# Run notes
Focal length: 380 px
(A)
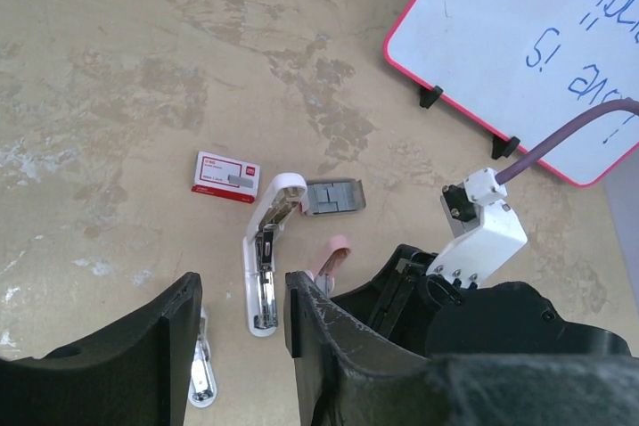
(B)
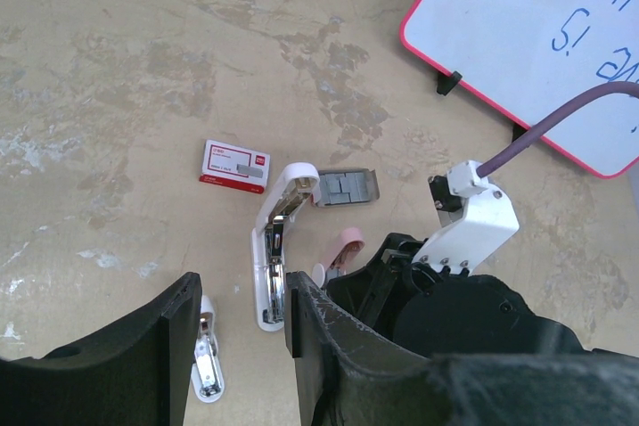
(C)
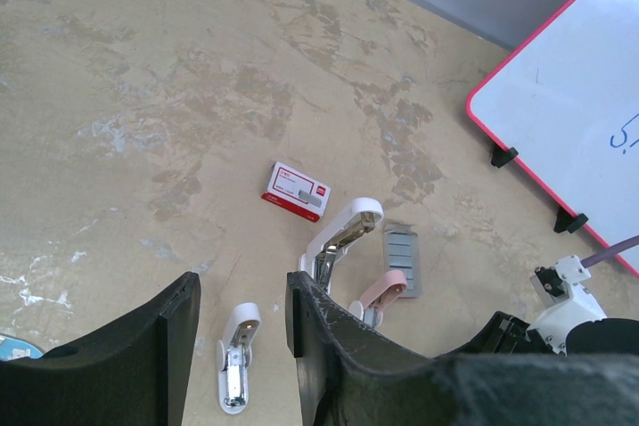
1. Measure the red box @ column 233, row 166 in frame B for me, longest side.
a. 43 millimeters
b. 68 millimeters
b
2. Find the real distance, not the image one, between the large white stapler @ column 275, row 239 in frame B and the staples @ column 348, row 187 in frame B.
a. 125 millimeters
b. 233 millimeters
a
